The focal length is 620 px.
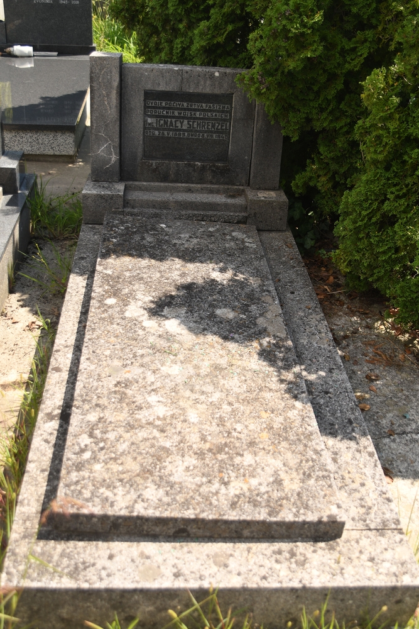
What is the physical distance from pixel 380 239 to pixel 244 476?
1.96 metres

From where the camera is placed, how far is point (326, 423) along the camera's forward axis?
2.94 meters

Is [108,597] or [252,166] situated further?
[252,166]

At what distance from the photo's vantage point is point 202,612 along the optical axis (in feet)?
7.01

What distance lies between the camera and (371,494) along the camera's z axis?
2594mm

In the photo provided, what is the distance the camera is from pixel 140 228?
424 cm

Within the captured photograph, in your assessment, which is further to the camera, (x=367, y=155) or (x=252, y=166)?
(x=252, y=166)

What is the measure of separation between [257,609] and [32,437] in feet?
3.76

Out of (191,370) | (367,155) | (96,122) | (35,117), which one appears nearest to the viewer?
(191,370)

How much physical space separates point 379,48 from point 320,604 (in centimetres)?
346

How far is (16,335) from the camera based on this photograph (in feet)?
12.6

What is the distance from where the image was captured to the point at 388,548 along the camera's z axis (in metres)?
2.34

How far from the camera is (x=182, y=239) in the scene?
13.7 ft

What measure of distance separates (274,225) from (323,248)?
46 cm

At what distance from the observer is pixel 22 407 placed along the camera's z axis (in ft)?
10.3

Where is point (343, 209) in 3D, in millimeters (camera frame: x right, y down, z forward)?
(867, -679, 3984)

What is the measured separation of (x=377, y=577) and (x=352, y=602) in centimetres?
13

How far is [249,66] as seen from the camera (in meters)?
4.70

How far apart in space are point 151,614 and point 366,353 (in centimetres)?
213

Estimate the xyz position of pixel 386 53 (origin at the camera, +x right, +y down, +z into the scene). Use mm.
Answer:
(1178, -1738, 4121)

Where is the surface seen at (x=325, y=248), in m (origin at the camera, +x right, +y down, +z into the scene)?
(0.91, -0.51, 4.83)

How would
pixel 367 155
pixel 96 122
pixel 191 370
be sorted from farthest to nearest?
pixel 96 122
pixel 367 155
pixel 191 370

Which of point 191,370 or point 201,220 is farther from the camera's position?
point 201,220
